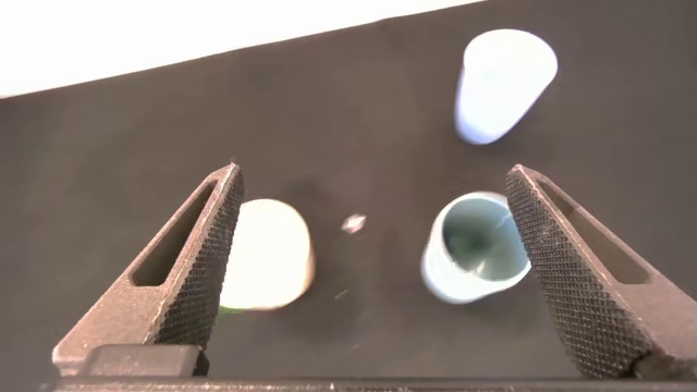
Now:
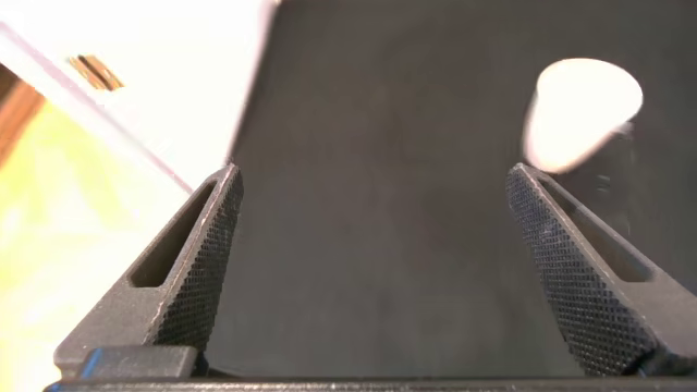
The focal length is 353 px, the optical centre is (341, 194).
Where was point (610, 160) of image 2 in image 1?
[348, 266]
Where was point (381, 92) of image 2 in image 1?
[110, 224]
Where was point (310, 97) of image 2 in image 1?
[24, 250]
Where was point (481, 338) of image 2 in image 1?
out of view
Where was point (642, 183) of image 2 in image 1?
[378, 289]
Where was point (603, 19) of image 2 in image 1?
[339, 80]
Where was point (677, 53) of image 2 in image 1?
[404, 115]
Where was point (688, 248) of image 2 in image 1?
[421, 363]
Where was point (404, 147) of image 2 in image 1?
hidden
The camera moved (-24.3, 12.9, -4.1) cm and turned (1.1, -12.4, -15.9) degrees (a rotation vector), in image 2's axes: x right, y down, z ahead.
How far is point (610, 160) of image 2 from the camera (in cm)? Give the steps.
Match in image 1: (348, 266)
Lens distortion: small
Corrected for the turn = (348, 266) rotated by (-1.1, 12.4, 15.9) degrees = (403, 285)
Shift in x = 403 - 610 = -207 px
Pixels from centre = 403 - 341 = 62 px
Depth = (focal length · move right - pixels from centre · move ahead) / shift = (353 · (-24.3) - 62 · (-4.1)) / (-207) = (-8577.9 - (-254.2)) / (-207) = -8323.7 / (-207) = 40.2 cm
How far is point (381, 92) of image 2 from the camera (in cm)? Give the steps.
Match in image 1: (110, 224)
Lens distortion: small
Corrected for the turn = (110, 224) rotated by (-1.1, 12.4, 15.9) degrees = (206, 179)
Shift in x = 206 - 381 = -175 px
Pixels from centre = 206 - 341 = -135 px
Depth = (focal length · move right - pixels from centre · move ahead) / shift = (353 · (-24.3) - (-135) · (-4.1)) / (-175) = (-8577.9 - 553.5) / (-175) = -9131.4 / (-175) = 52.2 cm
